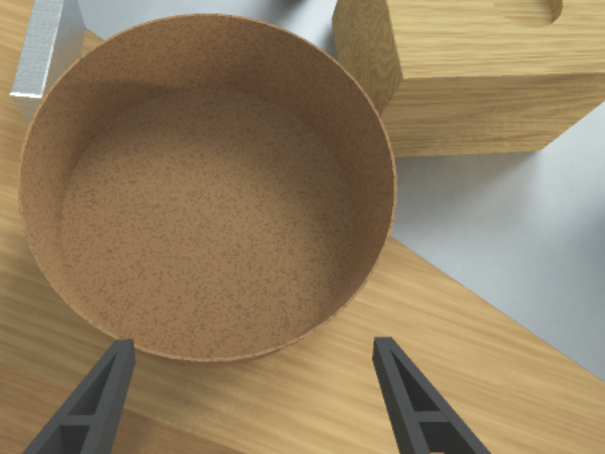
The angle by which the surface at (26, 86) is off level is 1°.
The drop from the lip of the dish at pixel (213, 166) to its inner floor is 6cm.
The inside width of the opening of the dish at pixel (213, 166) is 15cm.
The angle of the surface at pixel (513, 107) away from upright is 0°.
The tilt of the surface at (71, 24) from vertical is 0°.
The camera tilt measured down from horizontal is 69°.
